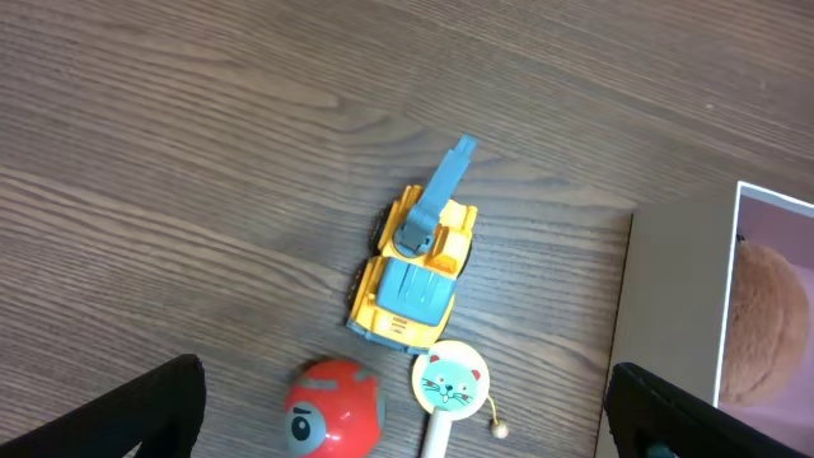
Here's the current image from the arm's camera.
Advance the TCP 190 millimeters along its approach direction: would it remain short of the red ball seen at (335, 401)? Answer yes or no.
no
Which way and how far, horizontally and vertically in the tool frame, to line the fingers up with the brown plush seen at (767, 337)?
right 208 millimeters, down 88 millimeters
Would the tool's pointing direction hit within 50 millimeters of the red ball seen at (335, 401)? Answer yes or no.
no
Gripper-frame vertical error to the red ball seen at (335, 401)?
down 107 millimeters
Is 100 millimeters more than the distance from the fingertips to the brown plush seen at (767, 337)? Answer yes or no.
no
